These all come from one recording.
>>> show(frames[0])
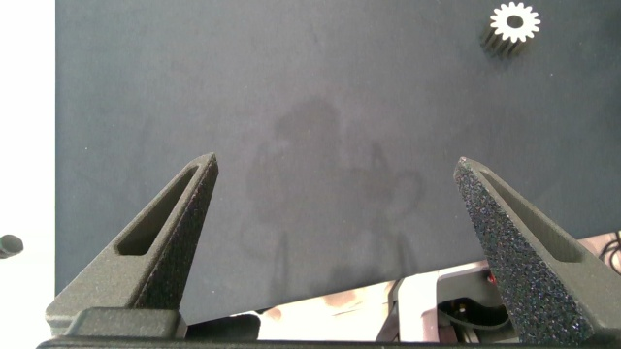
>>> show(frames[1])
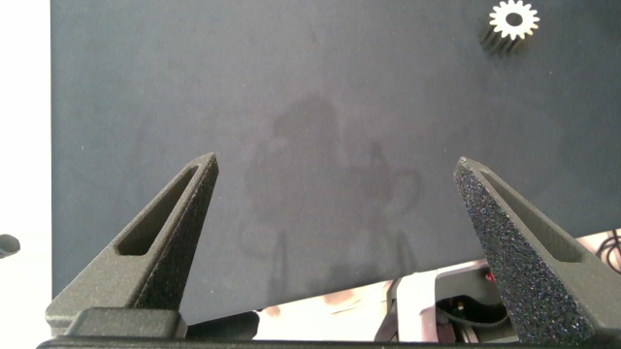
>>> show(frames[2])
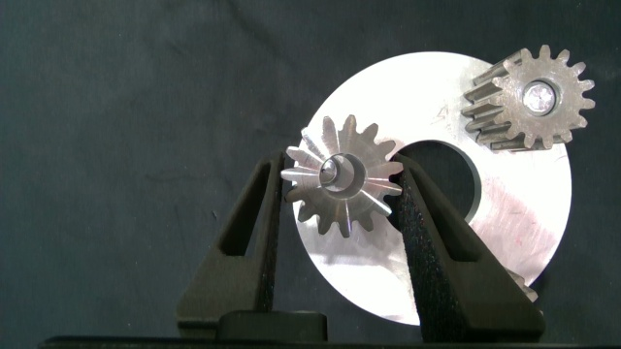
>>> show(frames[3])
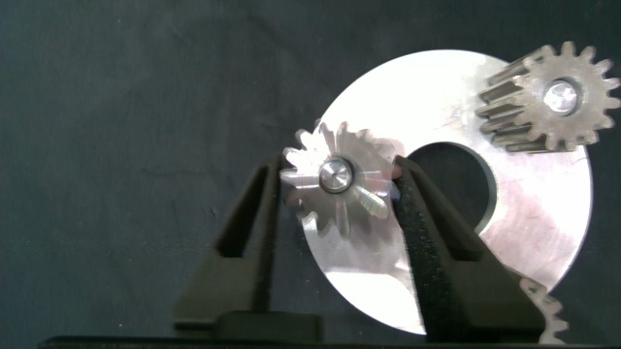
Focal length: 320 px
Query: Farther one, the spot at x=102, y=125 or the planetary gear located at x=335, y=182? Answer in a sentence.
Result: The spot at x=102, y=125 is further away.
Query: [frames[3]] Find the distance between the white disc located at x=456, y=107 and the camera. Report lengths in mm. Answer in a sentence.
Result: That's 150 millimetres.
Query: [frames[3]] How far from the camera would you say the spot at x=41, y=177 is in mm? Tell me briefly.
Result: 164 millimetres, roughly.
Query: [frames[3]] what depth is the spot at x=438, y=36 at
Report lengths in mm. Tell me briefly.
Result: Looks like 156 millimetres.
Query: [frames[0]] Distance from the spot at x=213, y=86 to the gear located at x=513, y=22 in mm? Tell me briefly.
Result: Around 294 millimetres, point to point.
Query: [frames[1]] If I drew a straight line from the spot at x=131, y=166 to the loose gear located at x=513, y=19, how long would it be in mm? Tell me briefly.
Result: Around 389 millimetres.
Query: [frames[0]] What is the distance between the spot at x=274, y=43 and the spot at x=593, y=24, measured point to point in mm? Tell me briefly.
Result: Looks like 308 millimetres.
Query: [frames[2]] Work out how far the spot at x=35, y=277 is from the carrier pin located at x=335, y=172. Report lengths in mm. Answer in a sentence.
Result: I'd say 184 millimetres.
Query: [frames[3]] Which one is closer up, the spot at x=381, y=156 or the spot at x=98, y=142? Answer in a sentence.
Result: Pretty sure it's the spot at x=381, y=156.
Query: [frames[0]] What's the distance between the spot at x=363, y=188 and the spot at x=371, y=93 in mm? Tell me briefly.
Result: Somewhere around 94 millimetres.
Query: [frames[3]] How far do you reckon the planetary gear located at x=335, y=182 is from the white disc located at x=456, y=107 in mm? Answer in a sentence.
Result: They're about 78 millimetres apart.
